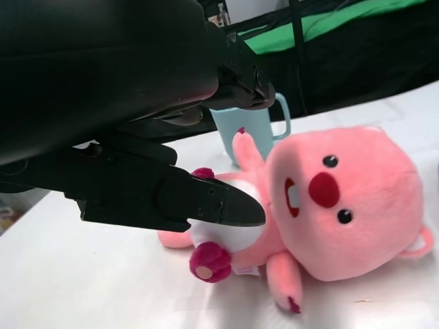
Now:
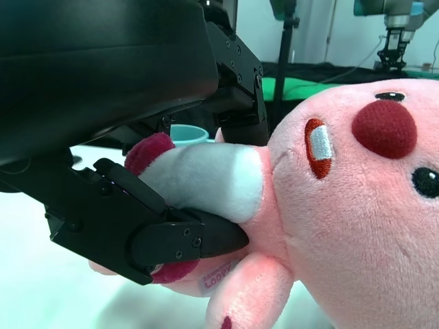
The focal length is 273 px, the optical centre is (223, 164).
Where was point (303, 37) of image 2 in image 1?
out of view
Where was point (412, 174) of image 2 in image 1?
moved
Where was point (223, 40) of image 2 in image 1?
on the gripper
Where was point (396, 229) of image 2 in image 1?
moved
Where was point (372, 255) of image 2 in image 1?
moved
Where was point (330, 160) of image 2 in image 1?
moved
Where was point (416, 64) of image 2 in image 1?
out of view
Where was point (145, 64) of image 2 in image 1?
on the gripper
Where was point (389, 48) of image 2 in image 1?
out of view
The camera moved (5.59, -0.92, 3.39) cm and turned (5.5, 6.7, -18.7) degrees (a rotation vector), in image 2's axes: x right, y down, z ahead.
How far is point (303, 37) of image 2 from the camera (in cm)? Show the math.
Same point in image 1: out of view, so can't triangulate
Depth ≈ 186.0 cm
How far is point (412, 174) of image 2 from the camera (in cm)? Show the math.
Same point in image 1: it moved, so can't triangulate
Depth ≈ 8.4 cm
